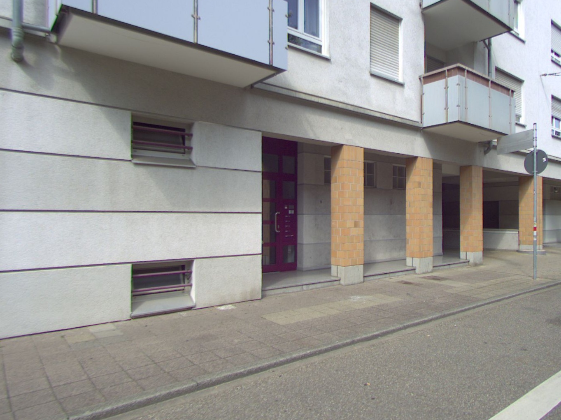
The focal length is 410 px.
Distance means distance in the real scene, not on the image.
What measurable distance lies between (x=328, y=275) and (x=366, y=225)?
6.63 ft

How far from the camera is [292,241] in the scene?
30.9 ft

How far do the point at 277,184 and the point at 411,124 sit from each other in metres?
3.51

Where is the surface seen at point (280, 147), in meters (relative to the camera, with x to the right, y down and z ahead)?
(0.01, -1.37, 9.26)

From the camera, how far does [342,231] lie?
8335mm

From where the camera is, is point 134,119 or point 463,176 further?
point 463,176

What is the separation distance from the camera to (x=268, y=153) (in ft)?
29.8

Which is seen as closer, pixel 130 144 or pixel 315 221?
pixel 130 144

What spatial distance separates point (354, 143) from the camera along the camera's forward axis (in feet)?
27.7

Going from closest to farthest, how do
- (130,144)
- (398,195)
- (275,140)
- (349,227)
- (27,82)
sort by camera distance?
(27,82) < (130,144) < (349,227) < (275,140) < (398,195)

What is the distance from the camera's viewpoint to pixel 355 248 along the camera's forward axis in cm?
845

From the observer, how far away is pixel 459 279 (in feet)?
29.2

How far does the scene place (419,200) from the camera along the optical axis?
982 cm

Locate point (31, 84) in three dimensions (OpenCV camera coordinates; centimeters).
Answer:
(-301, -146, 521)

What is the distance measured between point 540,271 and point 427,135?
462cm

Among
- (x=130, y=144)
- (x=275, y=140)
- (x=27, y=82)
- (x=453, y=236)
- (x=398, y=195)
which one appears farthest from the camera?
(x=453, y=236)

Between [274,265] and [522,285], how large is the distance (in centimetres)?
530

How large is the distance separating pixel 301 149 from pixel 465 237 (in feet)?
18.8

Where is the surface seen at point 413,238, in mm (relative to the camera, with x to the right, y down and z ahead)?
(3323, 689, 9931)

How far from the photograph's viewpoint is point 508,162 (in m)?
12.6

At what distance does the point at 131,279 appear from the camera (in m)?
6.03

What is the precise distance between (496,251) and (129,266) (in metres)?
12.8
